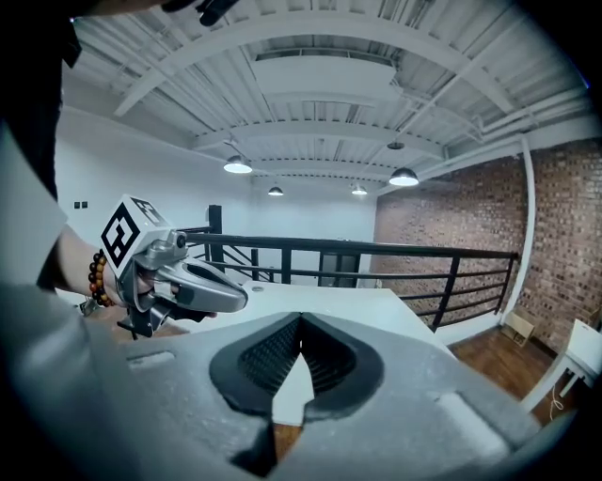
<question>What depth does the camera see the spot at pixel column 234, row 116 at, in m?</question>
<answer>2.01 m</answer>
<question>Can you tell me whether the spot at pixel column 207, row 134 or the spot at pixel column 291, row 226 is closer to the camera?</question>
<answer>the spot at pixel column 207, row 134</answer>
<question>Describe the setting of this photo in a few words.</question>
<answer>Indoor loft-like room</answer>
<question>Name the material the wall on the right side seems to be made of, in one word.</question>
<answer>Brick</answer>
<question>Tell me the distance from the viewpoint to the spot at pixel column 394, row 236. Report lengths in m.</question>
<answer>4.54 m</answer>
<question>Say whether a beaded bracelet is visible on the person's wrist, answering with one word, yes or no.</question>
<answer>Yes</answer>
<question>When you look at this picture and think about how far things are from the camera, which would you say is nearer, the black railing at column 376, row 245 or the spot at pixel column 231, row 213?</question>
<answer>the black railing at column 376, row 245</answer>
